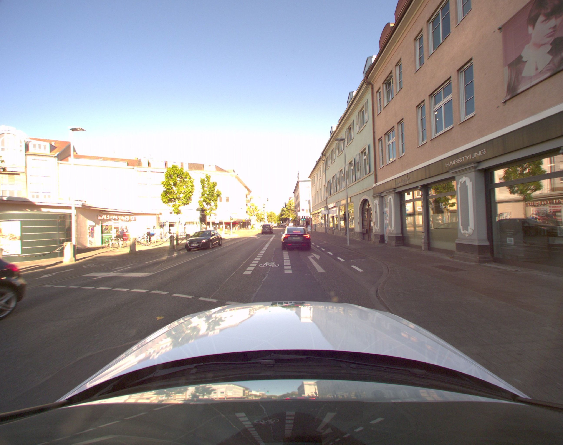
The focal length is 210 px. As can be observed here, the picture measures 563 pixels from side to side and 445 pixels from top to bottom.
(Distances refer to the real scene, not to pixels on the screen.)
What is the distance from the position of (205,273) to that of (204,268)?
926 mm

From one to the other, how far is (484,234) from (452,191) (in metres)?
2.06

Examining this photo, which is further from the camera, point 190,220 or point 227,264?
point 190,220

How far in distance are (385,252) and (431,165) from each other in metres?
4.17

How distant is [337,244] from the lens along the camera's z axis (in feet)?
48.7

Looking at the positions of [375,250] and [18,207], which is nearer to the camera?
[375,250]

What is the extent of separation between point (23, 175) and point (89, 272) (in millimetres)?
56042

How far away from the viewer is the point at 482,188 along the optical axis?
6.97 metres

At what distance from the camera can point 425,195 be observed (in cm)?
1188

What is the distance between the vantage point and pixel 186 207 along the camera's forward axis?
63.2ft

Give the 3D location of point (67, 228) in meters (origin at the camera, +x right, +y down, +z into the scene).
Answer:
(-13.57, 0.46, 13.10)

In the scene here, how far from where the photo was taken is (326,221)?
30126 mm

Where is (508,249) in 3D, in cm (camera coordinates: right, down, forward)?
(676, 85, 639)

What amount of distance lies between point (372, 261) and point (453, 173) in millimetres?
4387

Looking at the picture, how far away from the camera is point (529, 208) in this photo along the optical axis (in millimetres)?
7023

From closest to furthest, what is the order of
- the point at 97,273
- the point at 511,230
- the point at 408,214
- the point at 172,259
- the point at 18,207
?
the point at 511,230
the point at 97,273
the point at 172,259
the point at 408,214
the point at 18,207

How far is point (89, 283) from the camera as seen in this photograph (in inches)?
265

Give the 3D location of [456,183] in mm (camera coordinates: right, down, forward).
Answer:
(6225, -1337, 7646)

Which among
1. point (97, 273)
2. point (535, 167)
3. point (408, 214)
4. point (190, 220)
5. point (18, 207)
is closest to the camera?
point (535, 167)

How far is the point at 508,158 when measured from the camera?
5.95 metres

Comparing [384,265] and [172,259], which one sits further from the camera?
[172,259]

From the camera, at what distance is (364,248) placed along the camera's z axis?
38.5ft

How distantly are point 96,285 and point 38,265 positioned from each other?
2.08 meters
